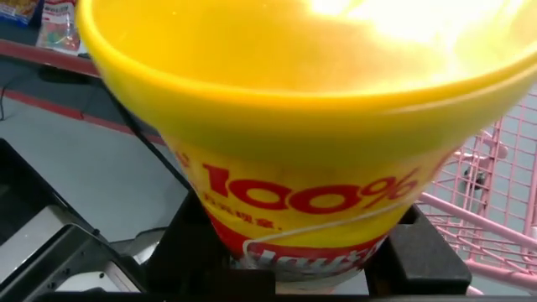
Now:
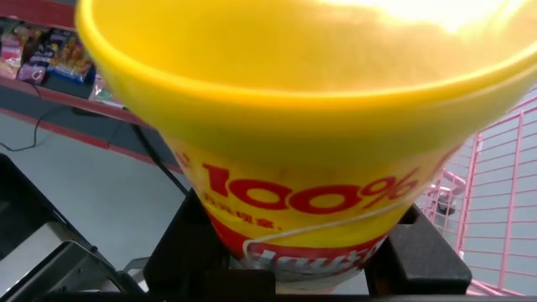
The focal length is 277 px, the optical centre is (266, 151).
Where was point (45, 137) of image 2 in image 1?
[16, 110]
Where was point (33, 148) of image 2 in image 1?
[4, 122]
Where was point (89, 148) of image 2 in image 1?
[62, 121]
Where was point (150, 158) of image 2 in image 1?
[129, 129]
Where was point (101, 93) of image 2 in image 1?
[51, 38]
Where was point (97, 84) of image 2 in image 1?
[45, 26]
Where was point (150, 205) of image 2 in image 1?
[131, 184]
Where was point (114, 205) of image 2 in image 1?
[91, 184]
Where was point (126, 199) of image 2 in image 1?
[104, 176]
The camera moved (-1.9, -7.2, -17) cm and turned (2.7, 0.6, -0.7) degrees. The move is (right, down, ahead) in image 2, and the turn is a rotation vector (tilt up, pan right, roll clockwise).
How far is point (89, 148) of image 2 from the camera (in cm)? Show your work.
In image 1: (62, 121)
Lens distortion: small
Without the rotation = (62, 121) rotated by (-2.7, -0.6, 0.7) degrees = (59, 131)
Disparity in x = 59 - 89 = -30 px
Pixels from centre = 59 - 266 = -207 px
Depth = (focal length · move right - pixels from centre · move ahead) / disparity = (277 · (-1.9) - (-207) · (-17)) / (-30) = (-526.3 - 3519) / (-30) = -4045.3 / (-30) = 134.8 cm
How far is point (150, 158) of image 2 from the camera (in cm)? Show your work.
In image 1: (129, 129)
Lens distortion: small
Without the rotation = (129, 129) rotated by (-2.7, -0.6, 0.7) degrees = (126, 140)
Disparity in x = 126 - 150 = -24 px
Pixels from centre = 126 - 266 = -140 px
Depth = (focal length · move right - pixels from centre · move ahead) / disparity = (277 · (-1.9) - (-140) · (-17)) / (-24) = (-526.3 - 2380) / (-24) = -2906.3 / (-24) = 121.1 cm
